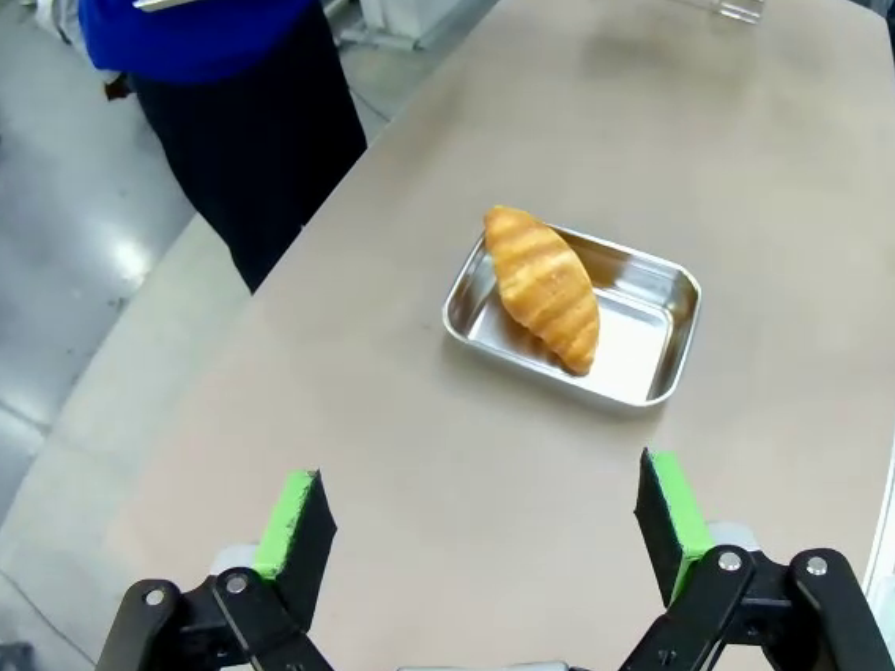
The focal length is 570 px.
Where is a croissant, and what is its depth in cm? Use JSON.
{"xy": [544, 287], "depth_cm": 42.3}
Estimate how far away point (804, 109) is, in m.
0.605
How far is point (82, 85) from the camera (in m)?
2.420
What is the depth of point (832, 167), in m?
0.555
